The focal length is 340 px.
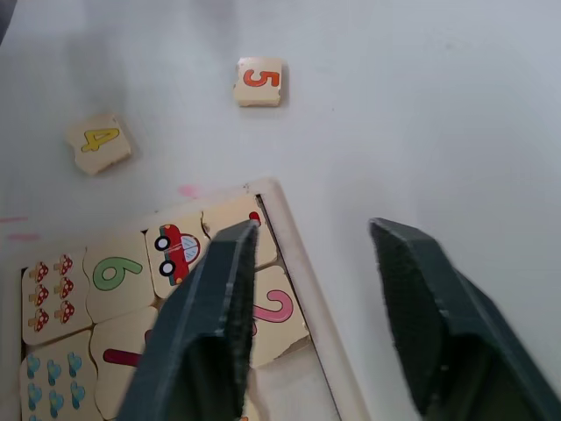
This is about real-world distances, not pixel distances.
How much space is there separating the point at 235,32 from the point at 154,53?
55 millimetres

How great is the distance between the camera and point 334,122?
0.192m

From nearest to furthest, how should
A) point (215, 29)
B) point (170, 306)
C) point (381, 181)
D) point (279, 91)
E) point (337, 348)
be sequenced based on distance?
point (170, 306)
point (337, 348)
point (381, 181)
point (279, 91)
point (215, 29)

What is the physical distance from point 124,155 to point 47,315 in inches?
3.29

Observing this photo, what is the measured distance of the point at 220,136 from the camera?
18.9cm

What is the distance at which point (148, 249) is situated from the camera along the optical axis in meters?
0.156

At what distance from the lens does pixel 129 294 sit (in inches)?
5.77

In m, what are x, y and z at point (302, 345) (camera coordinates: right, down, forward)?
(0.009, 0.055, 0.138)

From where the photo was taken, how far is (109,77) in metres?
0.211

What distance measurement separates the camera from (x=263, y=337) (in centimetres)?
13.9

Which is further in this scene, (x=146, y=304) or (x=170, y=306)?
(x=146, y=304)

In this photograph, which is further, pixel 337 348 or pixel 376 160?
pixel 376 160

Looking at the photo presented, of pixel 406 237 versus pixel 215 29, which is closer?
pixel 406 237

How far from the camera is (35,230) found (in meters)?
0.166

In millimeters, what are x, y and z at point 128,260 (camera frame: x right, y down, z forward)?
(-69, 23, 154)

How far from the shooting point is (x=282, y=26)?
230mm

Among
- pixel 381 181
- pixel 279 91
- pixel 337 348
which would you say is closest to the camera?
pixel 337 348

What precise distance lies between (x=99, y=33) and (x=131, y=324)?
7.83 inches

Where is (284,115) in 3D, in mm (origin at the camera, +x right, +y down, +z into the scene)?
(2, -53, 195)

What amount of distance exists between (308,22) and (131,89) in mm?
125

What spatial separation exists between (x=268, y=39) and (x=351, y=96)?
7.1 centimetres

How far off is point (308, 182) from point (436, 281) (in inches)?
4.45

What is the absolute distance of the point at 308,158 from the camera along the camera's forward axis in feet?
0.596
